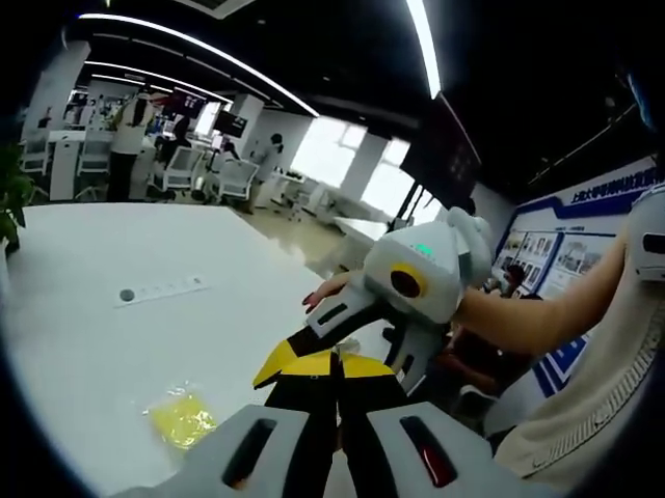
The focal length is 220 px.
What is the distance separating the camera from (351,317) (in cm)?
16.9

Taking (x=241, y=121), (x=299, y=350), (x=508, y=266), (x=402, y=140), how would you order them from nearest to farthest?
(x=299, y=350)
(x=508, y=266)
(x=241, y=121)
(x=402, y=140)

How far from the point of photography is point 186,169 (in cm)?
211.7

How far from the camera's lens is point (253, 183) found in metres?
3.331

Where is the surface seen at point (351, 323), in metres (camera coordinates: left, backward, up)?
(-0.012, -0.170, -0.060)

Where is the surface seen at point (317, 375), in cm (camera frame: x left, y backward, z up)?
(0.8, -8.3, -5.4)

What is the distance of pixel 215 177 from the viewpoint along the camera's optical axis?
8.629 ft

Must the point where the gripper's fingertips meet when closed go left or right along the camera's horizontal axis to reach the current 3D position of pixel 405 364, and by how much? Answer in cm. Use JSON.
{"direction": "right", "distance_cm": 5.5}

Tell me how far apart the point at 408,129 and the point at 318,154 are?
2.383m

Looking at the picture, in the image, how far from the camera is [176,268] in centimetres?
50.4

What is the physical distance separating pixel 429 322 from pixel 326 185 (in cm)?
530.6

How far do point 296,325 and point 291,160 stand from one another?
223.12 inches

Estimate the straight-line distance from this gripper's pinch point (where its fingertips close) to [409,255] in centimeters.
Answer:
6.5

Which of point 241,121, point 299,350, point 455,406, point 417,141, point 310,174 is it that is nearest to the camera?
point 299,350

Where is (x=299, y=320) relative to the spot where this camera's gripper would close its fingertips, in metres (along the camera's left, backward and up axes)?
(0.100, -0.463, -0.149)

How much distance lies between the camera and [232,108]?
500.6 centimetres

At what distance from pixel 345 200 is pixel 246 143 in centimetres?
389.9

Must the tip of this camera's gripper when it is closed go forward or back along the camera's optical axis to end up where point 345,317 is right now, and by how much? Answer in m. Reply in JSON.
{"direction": "forward", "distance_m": 0.043}

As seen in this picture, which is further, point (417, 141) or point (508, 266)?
point (508, 266)

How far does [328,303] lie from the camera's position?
0.580 ft

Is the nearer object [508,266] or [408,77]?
[408,77]

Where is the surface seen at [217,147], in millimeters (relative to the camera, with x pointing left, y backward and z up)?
(1948, -2951, 1658)

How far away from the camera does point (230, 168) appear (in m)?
2.672

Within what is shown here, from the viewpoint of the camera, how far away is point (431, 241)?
0.422 ft

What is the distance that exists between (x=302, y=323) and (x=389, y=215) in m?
4.461

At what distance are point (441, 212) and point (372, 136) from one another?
95.04 inches

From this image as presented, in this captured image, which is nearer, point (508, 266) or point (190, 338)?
point (190, 338)
